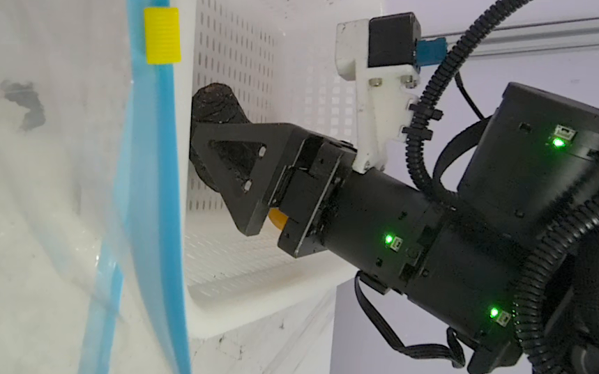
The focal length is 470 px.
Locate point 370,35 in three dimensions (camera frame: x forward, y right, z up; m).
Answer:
(0.297, 0.039, 0.086)

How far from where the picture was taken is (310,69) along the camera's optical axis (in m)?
0.524

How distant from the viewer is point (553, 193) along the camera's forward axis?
0.247 metres

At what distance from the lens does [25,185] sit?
0.234 meters

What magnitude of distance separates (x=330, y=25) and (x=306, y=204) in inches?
11.61

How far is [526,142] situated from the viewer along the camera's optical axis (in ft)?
0.824

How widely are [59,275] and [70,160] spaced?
0.065m

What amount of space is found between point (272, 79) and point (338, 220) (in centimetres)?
25.4

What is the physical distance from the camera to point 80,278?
10.80 inches

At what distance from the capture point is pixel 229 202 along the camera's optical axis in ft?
0.953

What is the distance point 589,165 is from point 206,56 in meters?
0.267

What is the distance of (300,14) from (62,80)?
0.304 m

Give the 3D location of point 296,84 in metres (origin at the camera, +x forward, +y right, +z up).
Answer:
(0.526, -0.009, 0.106)

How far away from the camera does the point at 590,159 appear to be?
244mm

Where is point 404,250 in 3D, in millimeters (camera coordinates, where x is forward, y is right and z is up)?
(278, 53, -32)

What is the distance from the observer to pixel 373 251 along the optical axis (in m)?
0.283

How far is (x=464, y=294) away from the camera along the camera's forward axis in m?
0.268

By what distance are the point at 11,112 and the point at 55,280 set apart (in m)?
0.096
